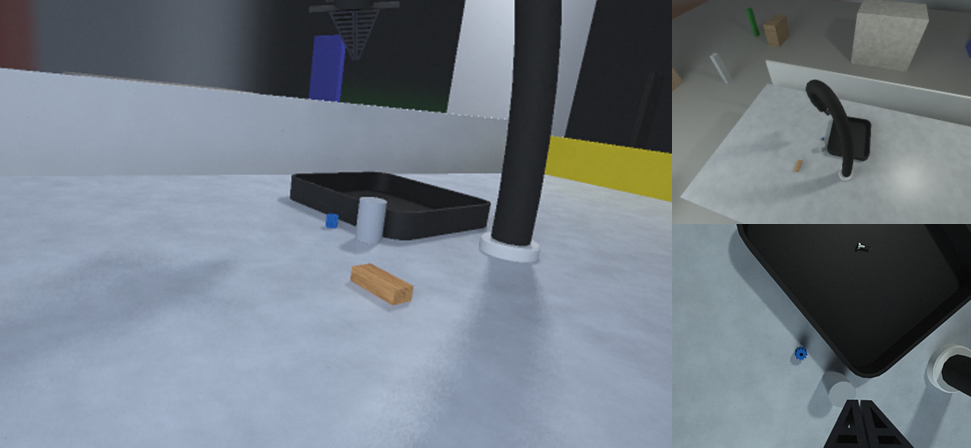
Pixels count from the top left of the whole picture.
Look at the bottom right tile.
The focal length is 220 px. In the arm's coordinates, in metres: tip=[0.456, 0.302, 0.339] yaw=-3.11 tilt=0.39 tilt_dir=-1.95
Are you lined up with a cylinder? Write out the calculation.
Cylinder: pixel (838, 387)
Spot straight below the gripper: (805, 330)
Error right in the picture ≈ 0.042 m
Error up in the picture ≈ -0.075 m
Picture right, in the arm's axes = (cos(yaw), sin(yaw)) = (cos(-3.11), sin(-3.11)) = (-1.000, -0.032)
Picture up, in the arm's axes = (-sin(yaw), cos(yaw)) = (0.032, -1.000)
Move = error right · picture right + error up · picture up = 0.042 · (-1.000, -0.032) + (-0.075) · (0.032, -1.000) = (-0.044, 0.074) m
Goal = tip + move = (0.456, 0.302) + (-0.044, 0.074) = (0.412, 0.376) m
Length of the move = √((-0.044)² + 0.074²) = 0.086 m
Lined up (within 0.02 m)? 0.086 ≥ 0.02, so no
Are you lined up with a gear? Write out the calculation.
Gear: pixel (801, 354)
Spot straight below the gripper: (805, 330)
Error right in the picture ≈ -0.008 m
Error up in the picture ≈ -0.038 m
Picture right, in the arm's axes = (cos(yaw), sin(yaw)) = (cos(-3.11), sin(-3.11)) = (-1.000, -0.032)
Picture up, in the arm's axes = (-sin(yaw), cos(yaw)) = (0.032, -1.000)
Move = error right · picture right + error up · picture up = -0.008 · (-1.000, -0.032) + (-0.038) · (0.032, -1.000) = (0.007, 0.038) m
Goal = tip + move = (0.456, 0.302) + (0.007, 0.038) = (0.463, 0.340) m
Length of the move = √(0.007² + 0.038²) = 0.039 m
Lined up (within 0.02 m)? 0.039 ≥ 0.02, so no
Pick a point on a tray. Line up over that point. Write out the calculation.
Tray: pixel (868, 283)
Spot straight below the gripper: (805, 330)
Error right in the picture ≈ 0.103 m
Error up in the picture ≈ 0.078 m
Picture right, in the arm's axes = (cos(yaw), sin(yaw)) = (cos(-3.11), sin(-3.11)) = (-1.000, -0.032)
Picture up, in the arm's axes = (-sin(yaw), cos(yaw)) = (0.032, -1.000)
Move = error right · picture right + error up · picture up = 0.103 · (-1.000, -0.032) + 0.078 · (0.032, -1.000) = (-0.101, -0.081) m
Goal = tip + move = (0.456, 0.302) + (-0.101, -0.081) = (0.355, 0.221) m
Length of the move = √((-0.101)² + (-0.081)²) = 0.129 m
Already lined up (within 0.02 m)? 0.129 ≥ 0.02, so no
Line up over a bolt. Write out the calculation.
Bolt: pixel (862, 246)
Spot straight below the gripper: (805, 330)
Error right in the picture ≈ 0.087 m
Error up in the picture ≈ 0.134 m
Picture right, in the arm's axes = (cos(yaw), sin(yaw)) = (cos(-3.11), sin(-3.11)) = (-1.000, -0.032)
Picture up, in the arm's axes = (-sin(yaw), cos(yaw)) = (0.032, -1.000)
Move = error right · picture right + error up · picture up = 0.087 · (-1.000, -0.032) + 0.134 · (0.032, -1.000) = (-0.083, -0.137) m
Goal = tip + move = (0.456, 0.302) + (-0.083, -0.137) = (0.373, 0.165) m
Length of the move = √((-0.083)² + (-0.137)²) = 0.160 m
Already lined up (within 0.02 m)? 0.160 ≥ 0.02, so no
